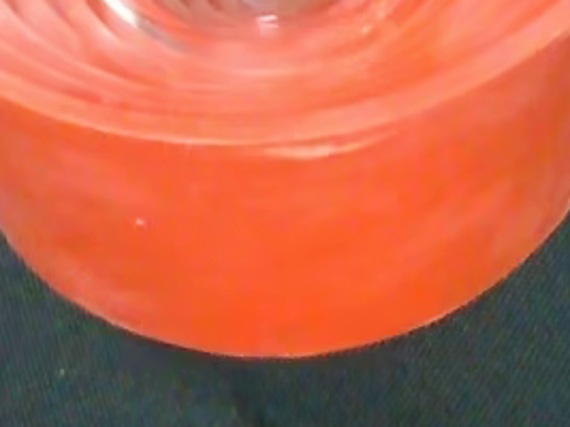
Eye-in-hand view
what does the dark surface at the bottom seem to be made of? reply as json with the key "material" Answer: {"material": "woven fabric"}
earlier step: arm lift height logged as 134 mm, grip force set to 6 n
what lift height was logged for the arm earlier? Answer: 134 mm
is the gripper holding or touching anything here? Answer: no gripper fingers show in this view, so i can't see it holding or touching anything.
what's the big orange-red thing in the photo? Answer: can't tell exactly what it is, but it's a round, glossy piece with curved rings on its top.
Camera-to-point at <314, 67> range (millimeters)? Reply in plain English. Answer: The camera sees the point at <314, 67> at a depth of 148 mm.
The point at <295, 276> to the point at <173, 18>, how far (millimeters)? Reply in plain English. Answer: distance from the point at <295, 276> to the point at <173, 18> is roughly 33 mm
